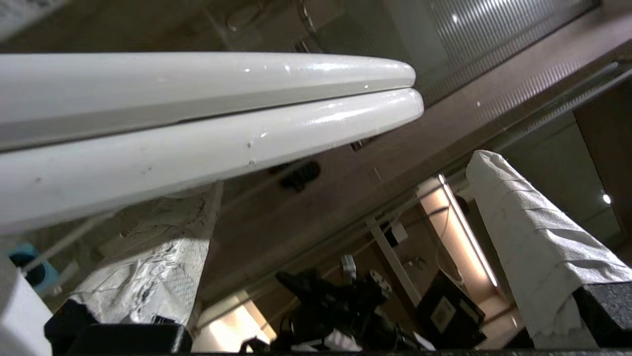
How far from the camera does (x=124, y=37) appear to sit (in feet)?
2.797

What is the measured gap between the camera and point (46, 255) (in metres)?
0.680
